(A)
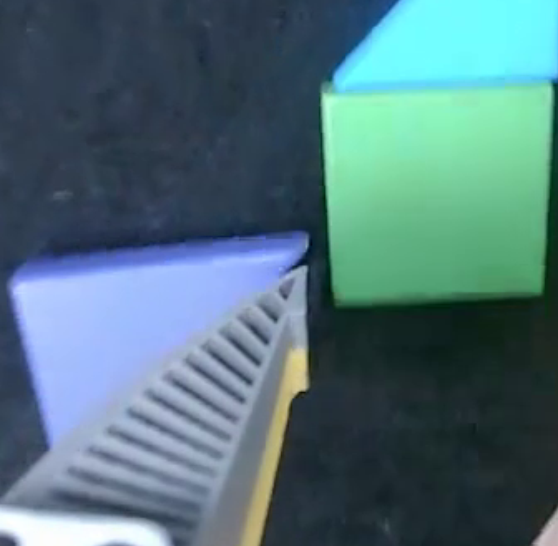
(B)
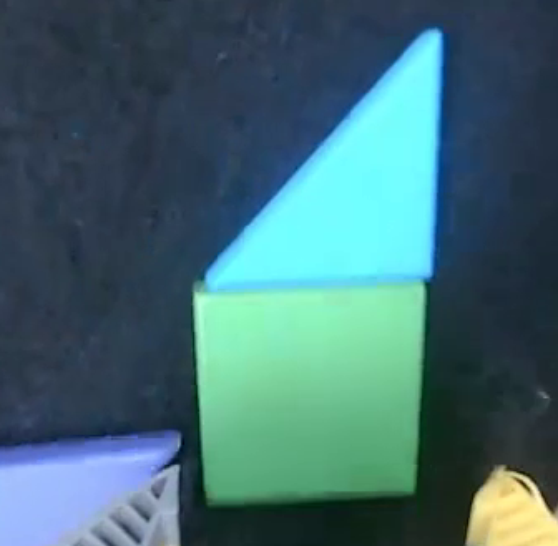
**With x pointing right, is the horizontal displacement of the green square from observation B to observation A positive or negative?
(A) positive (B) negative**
A

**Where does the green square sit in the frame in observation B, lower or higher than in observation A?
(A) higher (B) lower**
B

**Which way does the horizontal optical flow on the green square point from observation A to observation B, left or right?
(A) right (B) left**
B

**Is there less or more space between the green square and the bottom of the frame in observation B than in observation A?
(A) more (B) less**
B

